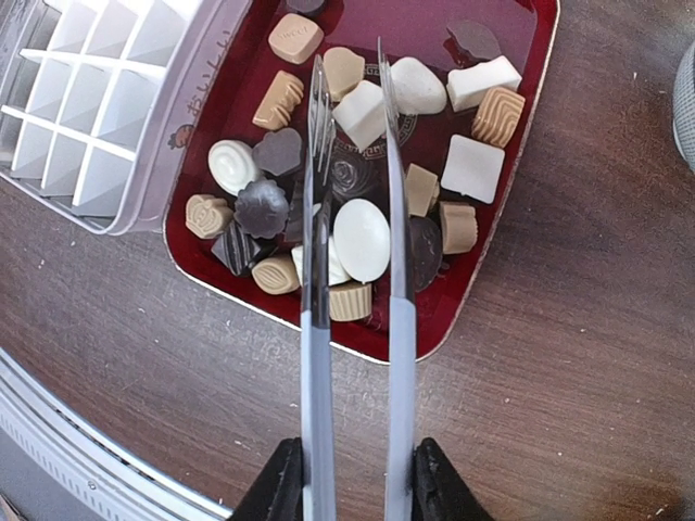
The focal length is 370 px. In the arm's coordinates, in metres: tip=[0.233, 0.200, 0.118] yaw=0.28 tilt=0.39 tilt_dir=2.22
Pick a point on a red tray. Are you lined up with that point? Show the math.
Red tray: pixel (411, 26)
Spot straight below the gripper: (358, 454)
Offset right in the picture ≈ 0.020 m
Offset up in the picture ≈ 0.181 m
Picture right, in the arm's axes = (cos(yaw), sin(yaw)) = (cos(0.28), sin(0.28)) = (0.961, 0.276)
Picture up, in the arm's axes = (-sin(yaw), cos(yaw)) = (-0.276, 0.961)
Move = offset right × picture right + offset up × picture up = 0.020 × (0.961, 0.276) + 0.181 × (-0.276, 0.961) = (-0.031, 0.179) m
Target = tip + move = (0.233, 0.200) + (-0.031, 0.179) = (0.202, 0.379) m
Distance to move = √((-0.031)² + 0.179²) = 0.182 m
Lined up (within 0.02 m)? 0.182 ≥ 0.02, so no
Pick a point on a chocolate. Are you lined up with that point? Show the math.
Chocolate: pixel (262, 206)
Spot straight below the gripper: (358, 454)
Offset right in the picture ≈ -0.059 m
Offset up in the picture ≈ 0.076 m
Picture right, in the arm's axes = (cos(yaw), sin(yaw)) = (cos(0.28), sin(0.28)) = (0.961, 0.276)
Picture up, in the arm's axes = (-sin(yaw), cos(yaw)) = (-0.276, 0.961)
Move = offset right × picture right + offset up × picture up = -0.059 × (0.961, 0.276) + 0.076 × (-0.276, 0.961) = (-0.078, 0.057) m
Target = tip + move = (0.233, 0.200) + (-0.078, 0.057) = (0.155, 0.257) m
Distance to move = √((-0.078)² + 0.057²) = 0.097 m
Lined up (within 0.02 m)? 0.097 ≥ 0.02, so no
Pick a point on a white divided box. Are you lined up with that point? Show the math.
White divided box: pixel (92, 75)
Spot straight below the gripper: (358, 454)
Offset right in the picture ≈ -0.173 m
Offset up in the picture ≈ 0.168 m
Picture right, in the arm's axes = (cos(yaw), sin(yaw)) = (cos(0.28), sin(0.28)) = (0.961, 0.276)
Picture up, in the arm's axes = (-sin(yaw), cos(yaw)) = (-0.276, 0.961)
Move = offset right × picture right + offset up × picture up = -0.173 × (0.961, 0.276) + 0.168 × (-0.276, 0.961) = (-0.213, 0.114) m
Target = tip + move = (0.233, 0.200) + (-0.213, 0.114) = (0.020, 0.314) m
Distance to move = √((-0.213)² + 0.114²) = 0.242 m
Lined up (within 0.02 m)? 0.242 ≥ 0.02, so no
